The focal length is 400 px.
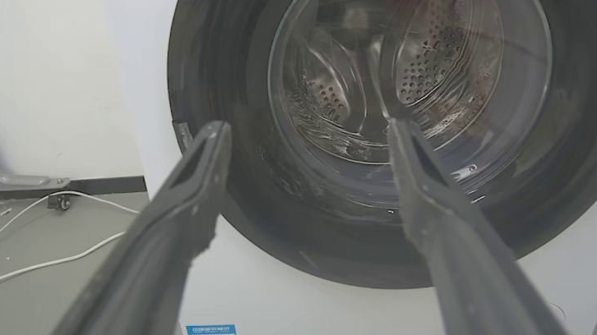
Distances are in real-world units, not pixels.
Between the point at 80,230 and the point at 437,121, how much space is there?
951mm

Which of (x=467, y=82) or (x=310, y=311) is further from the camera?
(x=310, y=311)

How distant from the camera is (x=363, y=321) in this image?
600 mm

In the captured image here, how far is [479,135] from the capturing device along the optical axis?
50.1 centimetres

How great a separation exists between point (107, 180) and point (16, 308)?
0.412 metres

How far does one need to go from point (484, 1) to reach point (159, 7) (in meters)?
0.336

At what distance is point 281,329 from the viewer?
608 millimetres

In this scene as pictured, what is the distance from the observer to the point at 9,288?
91.4cm

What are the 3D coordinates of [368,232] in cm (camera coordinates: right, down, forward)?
(8.3, 7.5, 49.3)

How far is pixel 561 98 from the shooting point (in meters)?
0.409

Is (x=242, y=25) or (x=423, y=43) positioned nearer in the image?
(x=242, y=25)

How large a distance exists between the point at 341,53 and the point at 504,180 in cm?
23.9

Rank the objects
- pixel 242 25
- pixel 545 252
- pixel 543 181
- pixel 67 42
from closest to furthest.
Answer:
pixel 242 25
pixel 543 181
pixel 545 252
pixel 67 42

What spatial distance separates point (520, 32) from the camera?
0.415 m

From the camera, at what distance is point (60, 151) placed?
114.4cm

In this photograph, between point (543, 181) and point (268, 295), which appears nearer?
point (543, 181)

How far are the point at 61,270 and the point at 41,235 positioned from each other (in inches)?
7.06

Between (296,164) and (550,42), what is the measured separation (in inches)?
11.95

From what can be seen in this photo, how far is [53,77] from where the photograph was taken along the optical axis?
40.57 inches

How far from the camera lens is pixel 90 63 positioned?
1008mm

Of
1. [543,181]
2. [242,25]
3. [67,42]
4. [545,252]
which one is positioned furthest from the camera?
[67,42]

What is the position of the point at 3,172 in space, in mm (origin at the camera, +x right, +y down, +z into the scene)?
(-818, 11, 1159)

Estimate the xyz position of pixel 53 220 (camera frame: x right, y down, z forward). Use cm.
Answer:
(-64.5, 13.6, 112.1)
